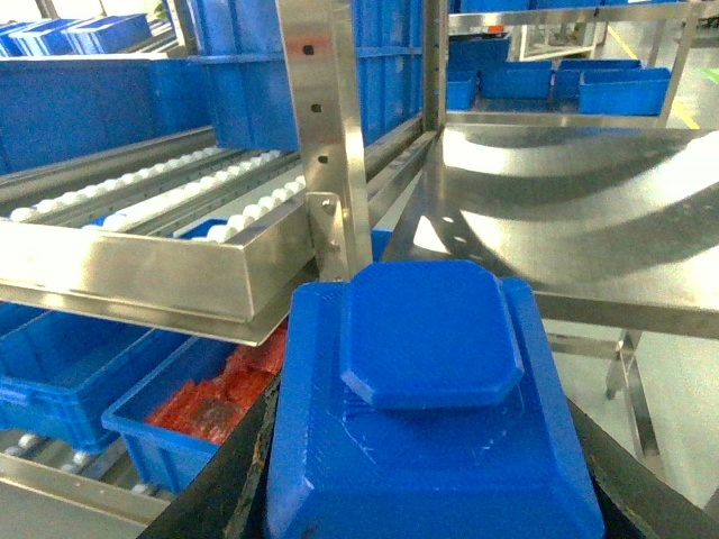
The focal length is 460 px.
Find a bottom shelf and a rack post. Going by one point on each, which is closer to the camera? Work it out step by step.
Bottom shelf: pixel (67, 489), depth ≈ 85.6 cm
Rack post: pixel (327, 135), depth ≈ 43.8 cm
Compare the depths: 43.8 < 85.6
Answer: rack post
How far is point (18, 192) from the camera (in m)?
0.646
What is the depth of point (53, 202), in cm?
61.1
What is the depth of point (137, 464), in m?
0.786
